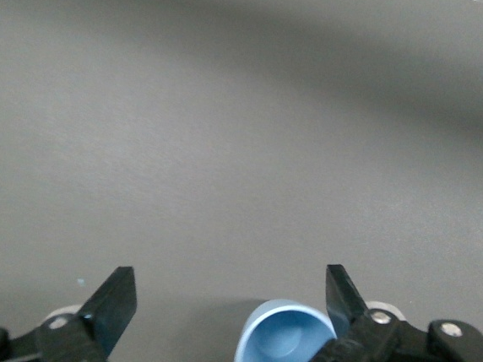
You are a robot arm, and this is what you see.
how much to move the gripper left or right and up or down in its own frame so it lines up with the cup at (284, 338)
The in-plane displacement from the gripper axis to the cup at (284, 338) amounts to 4.0 centimeters to the right and 12.0 centimeters down.
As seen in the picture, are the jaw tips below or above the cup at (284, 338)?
The jaw tips appear above the cup at (284, 338) in the picture.
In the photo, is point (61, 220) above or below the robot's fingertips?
In the photo, point (61, 220) is above the robot's fingertips.
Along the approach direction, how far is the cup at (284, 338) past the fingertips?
Along the tool axis, the cup at (284, 338) sits beyond the tool tip by 13.9 centimeters.
